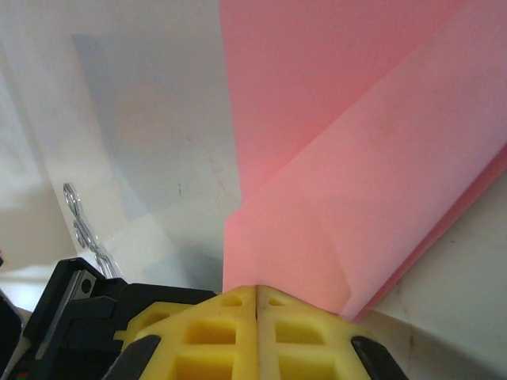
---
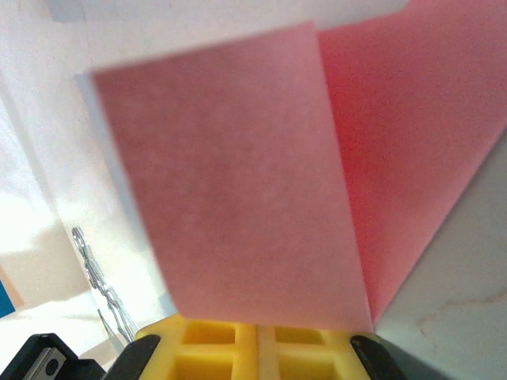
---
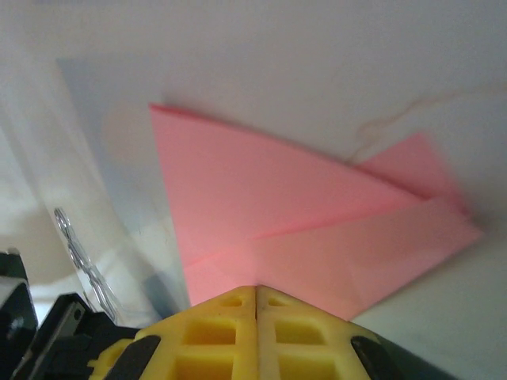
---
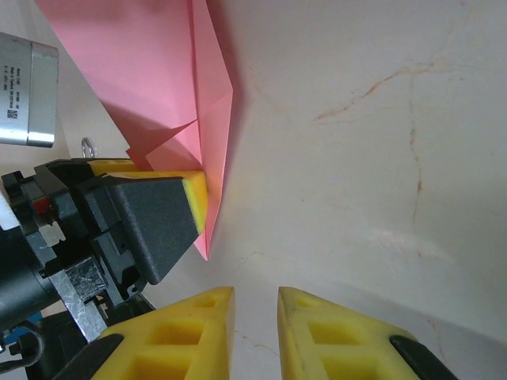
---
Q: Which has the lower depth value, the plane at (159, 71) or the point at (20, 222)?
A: the point at (20, 222)
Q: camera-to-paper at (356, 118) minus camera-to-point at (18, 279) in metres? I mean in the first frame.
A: -0.528 metres
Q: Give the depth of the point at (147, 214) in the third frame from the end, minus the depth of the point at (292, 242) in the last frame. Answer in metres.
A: -0.085 metres
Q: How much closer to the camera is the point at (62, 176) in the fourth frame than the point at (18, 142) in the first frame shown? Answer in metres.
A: 0.414 metres
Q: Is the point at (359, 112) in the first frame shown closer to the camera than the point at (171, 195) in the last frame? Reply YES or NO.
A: YES
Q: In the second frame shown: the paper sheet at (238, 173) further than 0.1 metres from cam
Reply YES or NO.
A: NO
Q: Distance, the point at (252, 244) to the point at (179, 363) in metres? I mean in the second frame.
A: 0.027 metres
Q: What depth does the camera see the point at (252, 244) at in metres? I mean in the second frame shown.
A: 0.064 metres
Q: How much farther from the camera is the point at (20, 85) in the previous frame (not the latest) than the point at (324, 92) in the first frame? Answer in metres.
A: 0.229 metres
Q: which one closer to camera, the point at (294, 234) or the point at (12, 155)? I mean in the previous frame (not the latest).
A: the point at (294, 234)
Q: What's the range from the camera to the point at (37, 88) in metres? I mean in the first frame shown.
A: 0.396 metres
